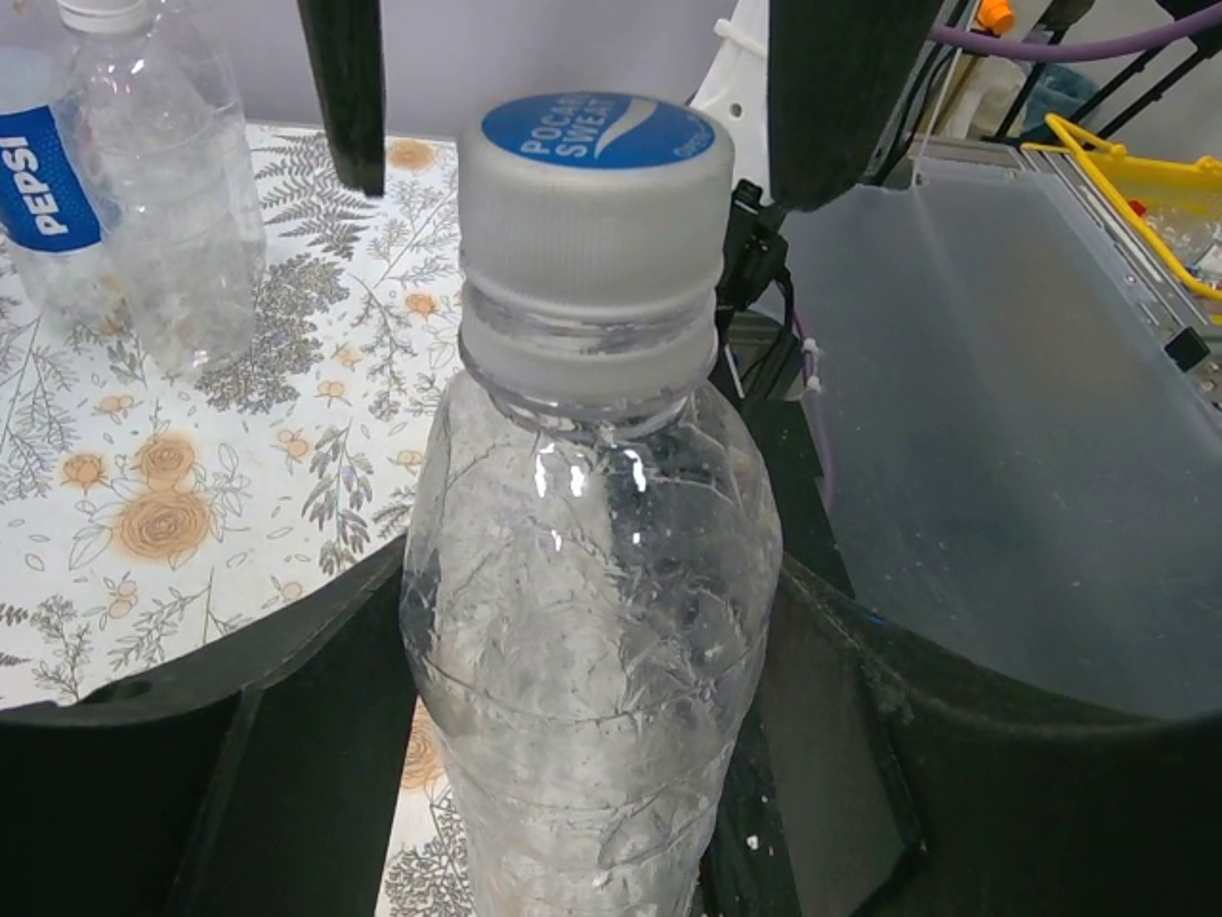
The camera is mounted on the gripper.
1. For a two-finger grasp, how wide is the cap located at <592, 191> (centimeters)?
Looks like 2.8 centimeters.
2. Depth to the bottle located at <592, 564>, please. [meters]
0.095 meters, roughly.
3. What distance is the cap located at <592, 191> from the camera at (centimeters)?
About 7.0 centimeters from the camera.
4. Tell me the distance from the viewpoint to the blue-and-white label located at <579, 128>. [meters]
0.079 meters from the camera.
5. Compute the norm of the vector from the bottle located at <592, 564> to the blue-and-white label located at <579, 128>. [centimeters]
About 5.1 centimeters, straight-line.
